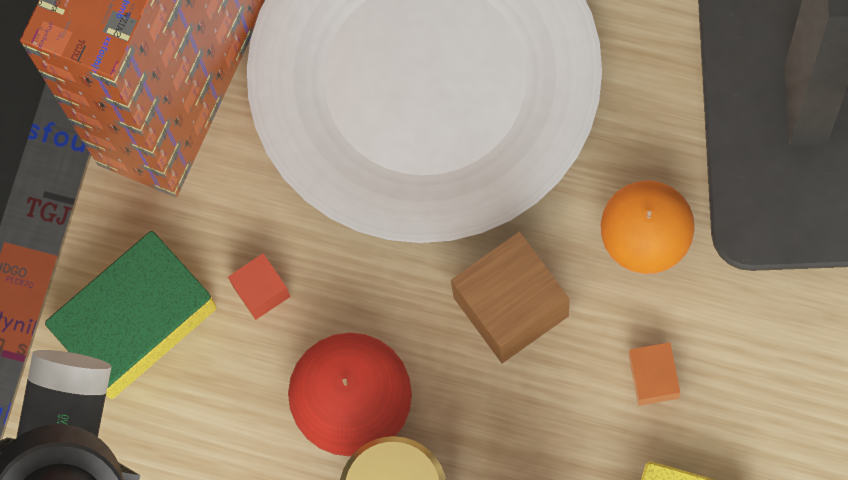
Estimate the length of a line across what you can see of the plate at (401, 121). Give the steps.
Real span ≈ 22.6 cm
Edge pixels: (254, 121), (592, 121)
Span in the image = 592 - 254 = 338 px
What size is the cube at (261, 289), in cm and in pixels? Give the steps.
Real span ≈ 3.4 cm
Edge pixels: (245, 265), (273, 307)
Span in the image = √((273 - 245)² + (307 - 265)²) = 50 px
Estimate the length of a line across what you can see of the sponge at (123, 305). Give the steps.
Real span ≈ 6.8 cm
Edge pixels: (98, 276), (165, 353)
Span in the image = √((165 - 98)² + (353 - 276)²) = 102 px
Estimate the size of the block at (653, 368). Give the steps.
Real span ≈ 3.7 cm
Edge pixels: (649, 346), (659, 401)
Span in the image = √((659 - 649)² + (401 - 346)²) = 56 px
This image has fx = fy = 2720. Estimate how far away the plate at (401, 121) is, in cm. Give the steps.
Distance = focal length × real span / span in the image = 2720 × 22.6 / 338 = 181.9 cm
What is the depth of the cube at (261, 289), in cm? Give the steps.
Distance = focal length × real span / span in the image = 2720 × 3.4 / 50 = 185.0 cm
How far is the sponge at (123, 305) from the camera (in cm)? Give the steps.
Distance = focal length × real span / span in the image = 2720 × 6.8 / 102 = 181.3 cm
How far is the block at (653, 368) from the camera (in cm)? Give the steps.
Distance = focal length × real span / span in the image = 2720 × 3.7 / 56 = 179.7 cm
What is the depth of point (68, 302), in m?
1.774
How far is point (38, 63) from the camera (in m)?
1.607
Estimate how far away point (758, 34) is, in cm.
182.5
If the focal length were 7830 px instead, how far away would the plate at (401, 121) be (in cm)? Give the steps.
Distance = focal length × real span / span in the image = 7830 × 22.6 / 338 = 523.5 cm
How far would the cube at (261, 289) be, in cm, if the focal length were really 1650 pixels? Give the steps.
Distance = focal length × real span / span in the image = 1650 × 3.4 / 50 = 112.2 cm
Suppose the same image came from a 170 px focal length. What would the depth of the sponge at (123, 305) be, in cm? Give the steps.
Distance = focal length × real span / span in the image = 170 × 6.8 / 102 = 11.3 cm
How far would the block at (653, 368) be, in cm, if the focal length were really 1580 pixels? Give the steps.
Distance = focal length × real span / span in the image = 1580 × 3.7 / 56 = 104.4 cm
